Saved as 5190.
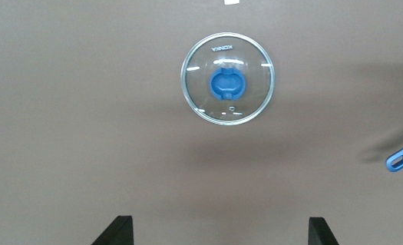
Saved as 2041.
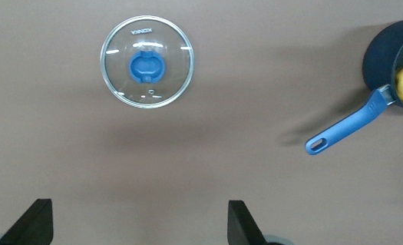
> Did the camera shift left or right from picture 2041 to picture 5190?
left
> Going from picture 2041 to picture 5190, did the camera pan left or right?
left
